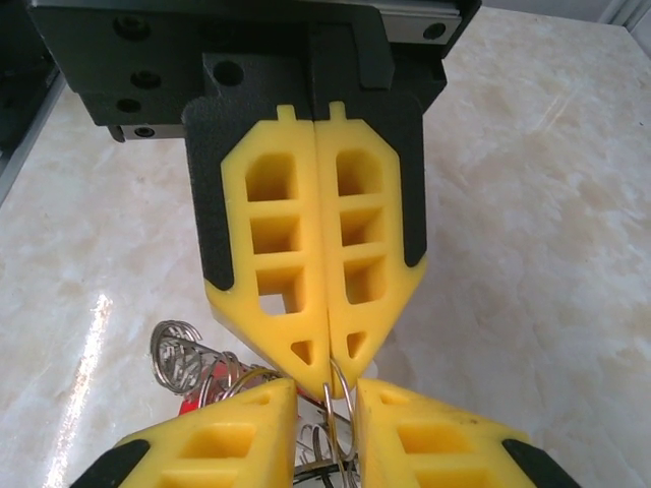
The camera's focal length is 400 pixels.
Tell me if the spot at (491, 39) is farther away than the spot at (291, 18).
Yep.
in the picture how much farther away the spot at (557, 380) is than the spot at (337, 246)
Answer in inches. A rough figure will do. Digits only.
7
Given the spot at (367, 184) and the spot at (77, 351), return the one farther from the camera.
spot at (77, 351)
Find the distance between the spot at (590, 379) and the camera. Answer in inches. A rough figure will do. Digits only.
11
